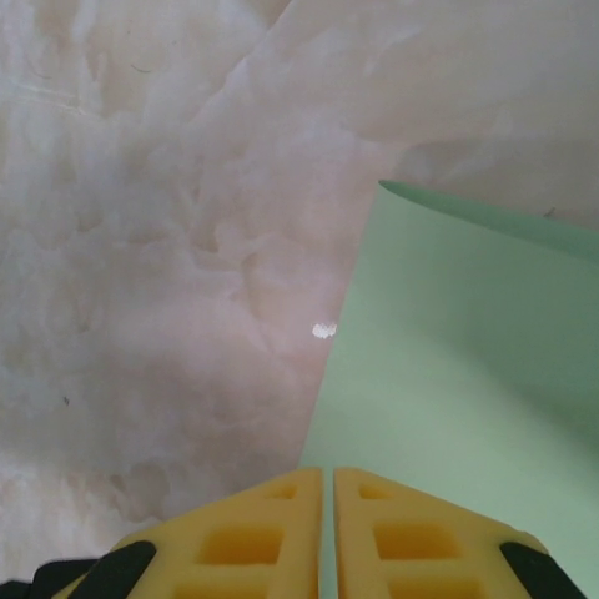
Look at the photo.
Question: Horizontal and vertical move so the jaws point at the green sheet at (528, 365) (metres)? Round it. Digits only. Positive means left and up.
Answer: [-0.05, 0.01]

Question: Along the approach vector, what's the offset from the TCP to the green sheet (metres)? Round it. Digits only.
Answer: 0.03

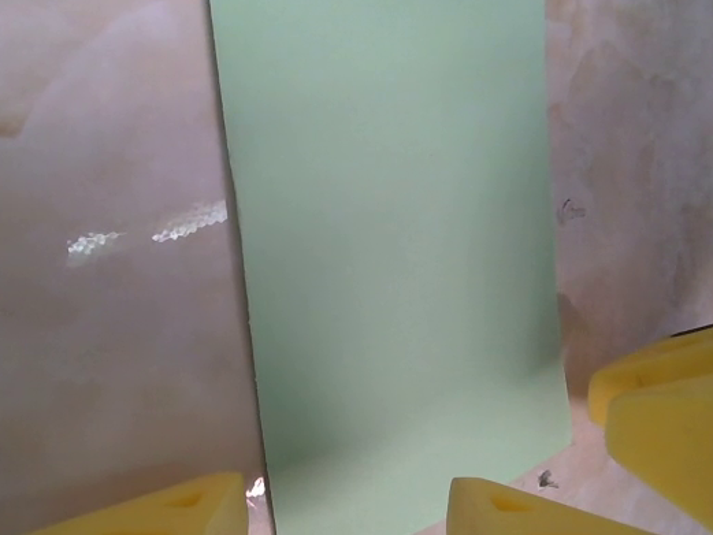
Question: Horizontal and vertical move so the jaws point at the green sheet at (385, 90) (metres)? Round it. Digits only. Use signs: + is left and up.
Answer: [-0.01, 0.06]

Question: Along the approach vector, what's the offset from the TCP to the green sheet (metres)? Round it. Digits only.
Answer: 0.05

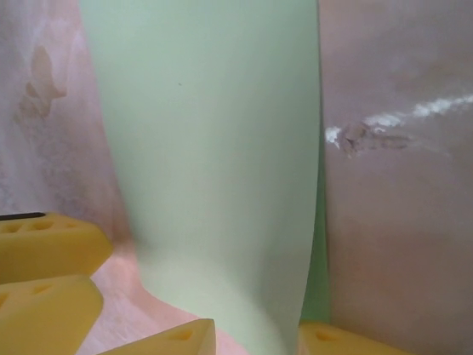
Question: Horizontal and vertical move so the jaws point at the paper at (210, 94) (metres)? Round it. Digits only. Count left and up as positive.
Answer: [0.01, 0.06]

Question: Along the approach vector, what's the offset from the TCP to the paper at (210, 94) (metres)? Round it. Digits only.
Answer: 0.03

